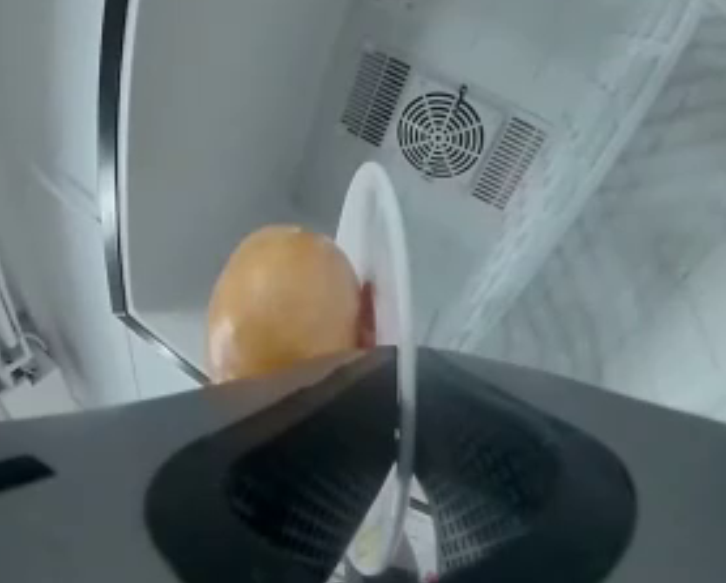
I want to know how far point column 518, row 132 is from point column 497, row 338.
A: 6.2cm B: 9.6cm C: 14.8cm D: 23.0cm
D
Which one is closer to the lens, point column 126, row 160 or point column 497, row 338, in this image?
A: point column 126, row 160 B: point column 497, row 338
A
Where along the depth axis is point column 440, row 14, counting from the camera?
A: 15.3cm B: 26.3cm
B
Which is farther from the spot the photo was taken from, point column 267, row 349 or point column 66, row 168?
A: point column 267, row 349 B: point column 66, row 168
B
